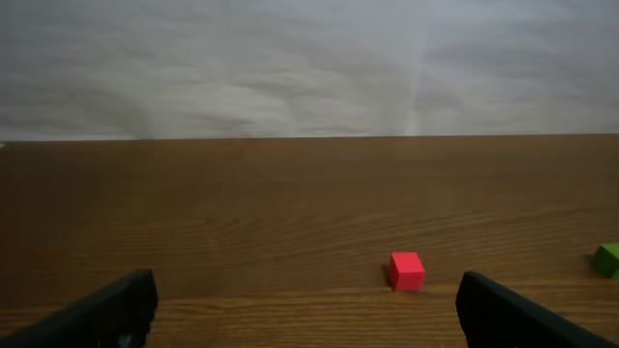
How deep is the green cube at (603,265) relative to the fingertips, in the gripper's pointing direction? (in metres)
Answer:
That'd be 0.21 metres.
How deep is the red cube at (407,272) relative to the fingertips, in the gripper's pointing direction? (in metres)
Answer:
That'd be 0.16 metres.
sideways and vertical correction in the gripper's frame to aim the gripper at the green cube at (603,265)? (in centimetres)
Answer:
It's 31 centimetres to the right and 16 centimetres down.
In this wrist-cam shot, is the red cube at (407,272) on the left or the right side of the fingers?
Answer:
It's right for the red cube at (407,272).
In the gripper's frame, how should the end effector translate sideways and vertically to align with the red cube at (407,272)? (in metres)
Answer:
The alignment correction needed for the red cube at (407,272) in the tool frame is 0.09 metres to the right and 0.14 metres down.
